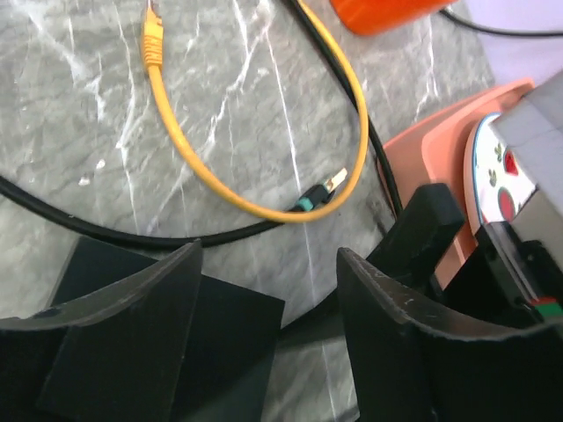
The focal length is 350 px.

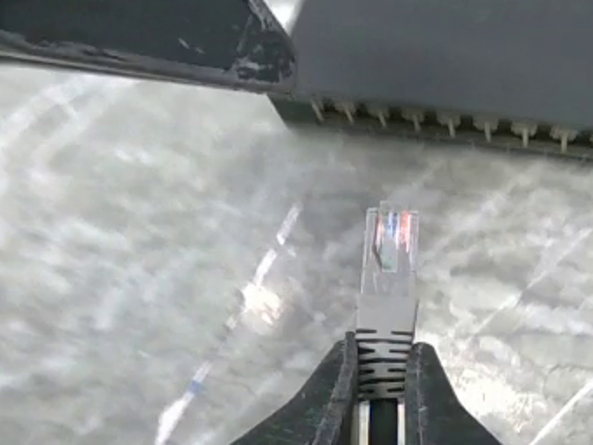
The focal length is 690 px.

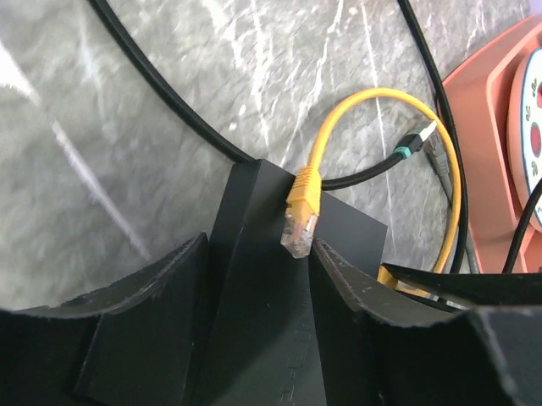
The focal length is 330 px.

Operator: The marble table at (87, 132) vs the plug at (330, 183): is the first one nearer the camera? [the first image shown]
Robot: Yes.
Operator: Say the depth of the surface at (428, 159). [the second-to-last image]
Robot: The surface at (428, 159) sits about 27.6 cm away.
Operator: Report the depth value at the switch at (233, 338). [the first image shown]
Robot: Around 15.6 cm.
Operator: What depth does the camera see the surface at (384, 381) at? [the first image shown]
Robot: About 8.1 cm.
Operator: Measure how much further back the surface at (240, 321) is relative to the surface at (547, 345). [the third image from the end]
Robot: Roughly 12.3 cm farther from the camera.
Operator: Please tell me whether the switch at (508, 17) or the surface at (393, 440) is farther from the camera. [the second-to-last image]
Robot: The switch at (508, 17) is the farther one.
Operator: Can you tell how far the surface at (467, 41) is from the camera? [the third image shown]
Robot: Close to 33.1 cm.
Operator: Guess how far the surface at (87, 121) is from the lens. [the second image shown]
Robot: Looks like 35.8 cm.
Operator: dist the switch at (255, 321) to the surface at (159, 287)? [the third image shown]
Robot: Best guess: 6.3 cm.
